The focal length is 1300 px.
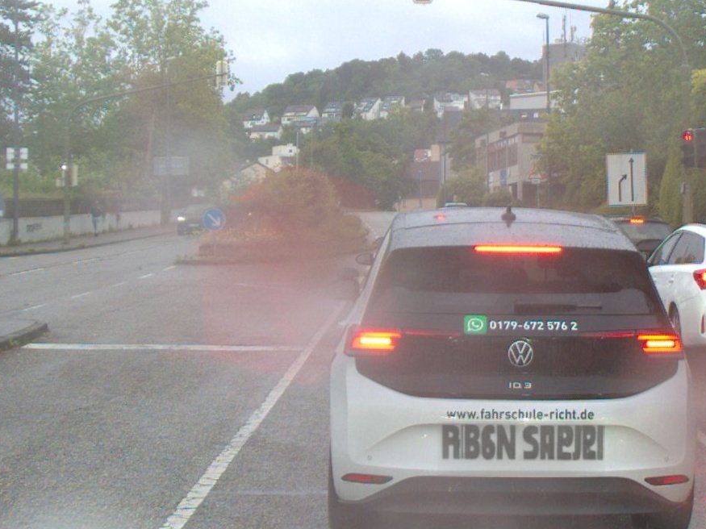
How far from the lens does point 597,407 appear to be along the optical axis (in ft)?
18.7

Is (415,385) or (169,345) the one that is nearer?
(415,385)

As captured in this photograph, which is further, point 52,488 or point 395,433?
point 52,488

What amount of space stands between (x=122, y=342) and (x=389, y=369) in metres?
10.3

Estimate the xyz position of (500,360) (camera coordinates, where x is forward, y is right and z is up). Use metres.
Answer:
(5.74, 0.65, -0.41)

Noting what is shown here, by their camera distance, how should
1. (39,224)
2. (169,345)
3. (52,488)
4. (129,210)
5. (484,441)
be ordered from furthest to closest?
(129,210)
(39,224)
(169,345)
(52,488)
(484,441)

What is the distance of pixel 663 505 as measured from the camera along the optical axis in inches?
228

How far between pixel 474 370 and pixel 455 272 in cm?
42

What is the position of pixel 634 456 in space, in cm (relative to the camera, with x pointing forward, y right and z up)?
(569, 124, -81)

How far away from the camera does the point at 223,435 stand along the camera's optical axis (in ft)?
30.7

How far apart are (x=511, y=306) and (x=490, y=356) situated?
0.22 metres

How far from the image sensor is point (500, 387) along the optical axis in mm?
5751

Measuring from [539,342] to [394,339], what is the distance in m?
0.66

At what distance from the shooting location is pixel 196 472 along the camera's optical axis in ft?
26.1

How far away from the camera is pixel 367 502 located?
230 inches

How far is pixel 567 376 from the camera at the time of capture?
5658mm

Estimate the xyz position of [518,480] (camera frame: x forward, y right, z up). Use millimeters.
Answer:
(5684, 725, -900)

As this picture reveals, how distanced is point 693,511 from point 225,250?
30.6m

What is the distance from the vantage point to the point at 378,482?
581cm

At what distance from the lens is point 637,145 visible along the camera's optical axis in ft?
151

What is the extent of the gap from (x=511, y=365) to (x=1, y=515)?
2888 mm

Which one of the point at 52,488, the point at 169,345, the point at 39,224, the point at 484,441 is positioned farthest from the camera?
the point at 39,224

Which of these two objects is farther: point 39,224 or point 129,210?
point 129,210
